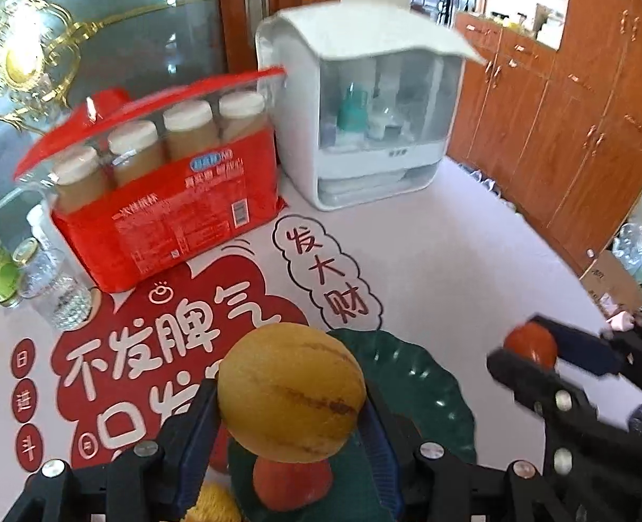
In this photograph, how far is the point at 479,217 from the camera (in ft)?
1.712

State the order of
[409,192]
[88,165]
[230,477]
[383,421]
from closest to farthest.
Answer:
[383,421]
[230,477]
[88,165]
[409,192]

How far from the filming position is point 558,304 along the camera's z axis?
41.2cm

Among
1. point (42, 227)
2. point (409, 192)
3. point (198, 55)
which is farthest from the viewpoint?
point (409, 192)

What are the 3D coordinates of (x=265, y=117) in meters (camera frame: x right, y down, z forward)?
(-0.063, -0.176, 0.365)

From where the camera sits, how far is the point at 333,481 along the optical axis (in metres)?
0.246

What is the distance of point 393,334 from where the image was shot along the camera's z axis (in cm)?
36.3

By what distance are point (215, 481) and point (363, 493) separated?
140mm

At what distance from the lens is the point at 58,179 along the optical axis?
9.49 inches

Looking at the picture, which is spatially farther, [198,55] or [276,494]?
[198,55]

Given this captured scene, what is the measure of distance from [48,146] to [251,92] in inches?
9.32

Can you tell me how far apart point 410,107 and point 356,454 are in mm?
438

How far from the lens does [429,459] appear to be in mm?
68

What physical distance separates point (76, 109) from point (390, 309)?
0.429 meters

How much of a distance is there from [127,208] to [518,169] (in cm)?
196.4

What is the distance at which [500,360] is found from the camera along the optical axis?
122 mm

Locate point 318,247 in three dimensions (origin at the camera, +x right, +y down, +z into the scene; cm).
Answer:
(-0.3, -1.9, 44.5)

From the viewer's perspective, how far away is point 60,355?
1.002 feet

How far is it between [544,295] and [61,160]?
651 mm

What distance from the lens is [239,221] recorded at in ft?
1.399

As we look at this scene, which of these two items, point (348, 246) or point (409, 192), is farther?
point (409, 192)

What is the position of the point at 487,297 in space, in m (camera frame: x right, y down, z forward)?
(0.233, 0.043, 0.409)

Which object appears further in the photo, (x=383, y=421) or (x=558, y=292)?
(x=558, y=292)
